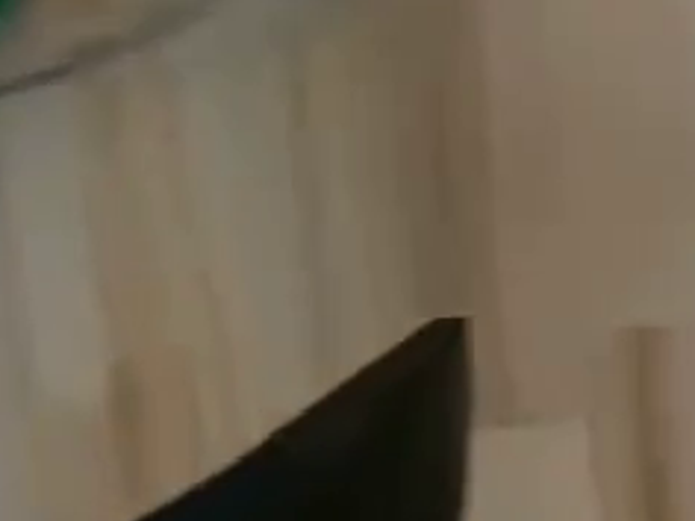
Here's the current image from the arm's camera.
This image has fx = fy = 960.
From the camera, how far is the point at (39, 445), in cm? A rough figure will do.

31 cm

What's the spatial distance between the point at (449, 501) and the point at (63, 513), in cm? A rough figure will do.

24 cm

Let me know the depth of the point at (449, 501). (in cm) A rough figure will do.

10 cm

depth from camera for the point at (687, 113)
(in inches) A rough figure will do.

9 in

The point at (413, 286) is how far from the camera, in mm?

270 mm

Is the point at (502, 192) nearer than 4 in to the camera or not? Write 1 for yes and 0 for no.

0

